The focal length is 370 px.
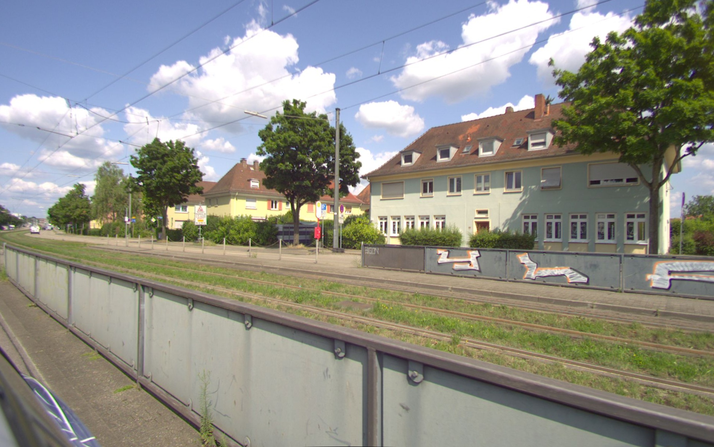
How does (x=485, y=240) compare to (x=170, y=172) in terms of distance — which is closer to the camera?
(x=485, y=240)

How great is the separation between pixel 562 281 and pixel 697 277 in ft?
8.21

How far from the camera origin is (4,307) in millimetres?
6982

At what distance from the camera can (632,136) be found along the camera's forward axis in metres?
16.1

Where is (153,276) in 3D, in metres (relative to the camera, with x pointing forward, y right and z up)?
(13.64, -7.28, -1.94)

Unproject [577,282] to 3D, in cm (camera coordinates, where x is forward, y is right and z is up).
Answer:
(911, 556, -144)

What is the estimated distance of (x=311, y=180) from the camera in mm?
29523

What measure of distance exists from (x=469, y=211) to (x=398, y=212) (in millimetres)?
6343

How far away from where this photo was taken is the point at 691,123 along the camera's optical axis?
1370 centimetres

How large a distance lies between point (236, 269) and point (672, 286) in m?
14.0

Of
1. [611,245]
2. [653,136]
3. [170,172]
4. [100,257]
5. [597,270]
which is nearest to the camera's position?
[597,270]

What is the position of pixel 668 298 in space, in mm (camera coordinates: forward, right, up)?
(8004, 6829, -1597)

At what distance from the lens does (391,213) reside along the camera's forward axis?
32064mm

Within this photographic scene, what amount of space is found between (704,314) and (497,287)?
3.91m

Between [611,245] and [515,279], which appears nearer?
[515,279]

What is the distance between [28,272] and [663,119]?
811 inches

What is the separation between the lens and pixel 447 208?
28450mm

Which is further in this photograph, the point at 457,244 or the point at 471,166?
the point at 471,166

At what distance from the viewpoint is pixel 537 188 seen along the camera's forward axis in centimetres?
2422

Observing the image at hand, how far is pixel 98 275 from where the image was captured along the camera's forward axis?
14117mm

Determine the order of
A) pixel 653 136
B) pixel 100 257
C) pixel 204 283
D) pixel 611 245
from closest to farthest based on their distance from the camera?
pixel 204 283, pixel 653 136, pixel 611 245, pixel 100 257

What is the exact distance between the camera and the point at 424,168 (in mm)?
30150

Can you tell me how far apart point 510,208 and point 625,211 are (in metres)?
6.37
